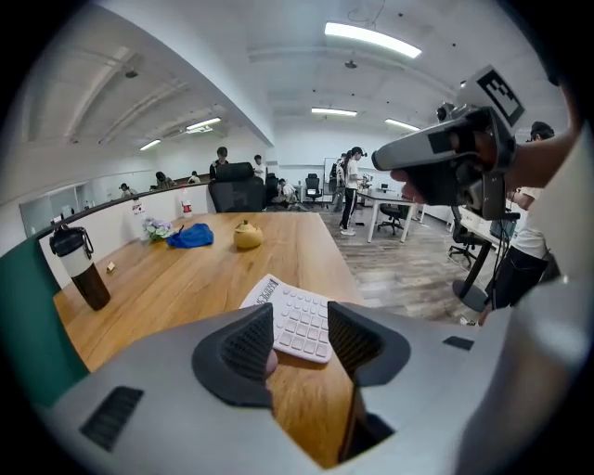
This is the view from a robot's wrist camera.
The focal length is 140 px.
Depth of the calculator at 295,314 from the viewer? ~20.4 cm
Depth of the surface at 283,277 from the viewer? ~32.1 cm
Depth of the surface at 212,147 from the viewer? ~379.6 cm
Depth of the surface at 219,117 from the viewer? ~280.6 cm
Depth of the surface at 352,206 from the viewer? ~242.5 cm
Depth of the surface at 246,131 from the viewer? ~370.7 cm
